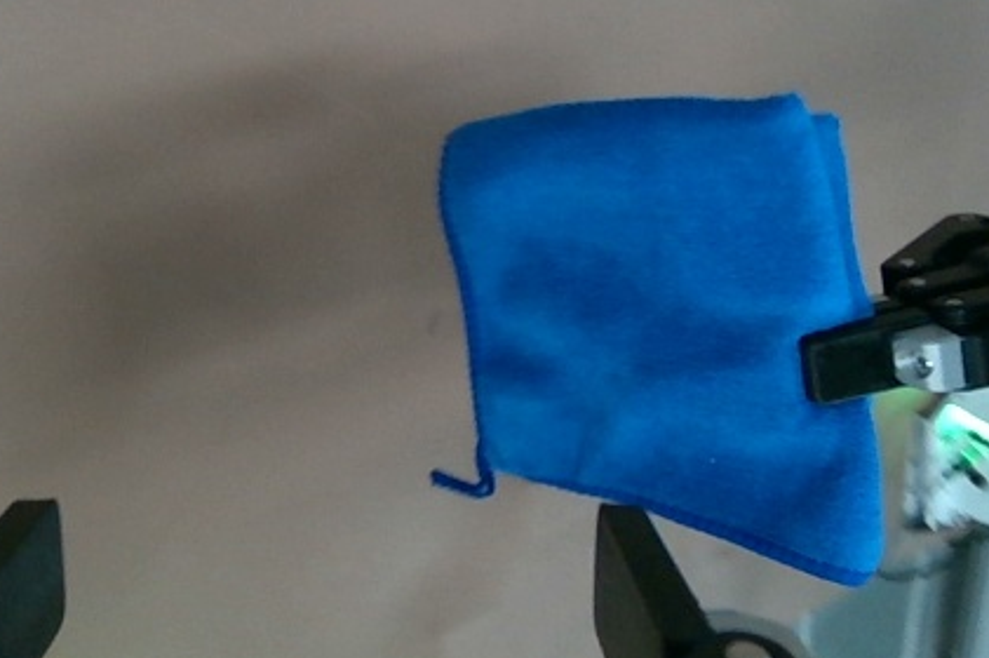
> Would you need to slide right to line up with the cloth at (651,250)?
yes
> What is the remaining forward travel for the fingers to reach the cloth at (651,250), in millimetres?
Roughly 207 millimetres.
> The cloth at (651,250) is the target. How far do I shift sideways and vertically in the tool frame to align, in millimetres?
117 millimetres to the right, 30 millimetres up.
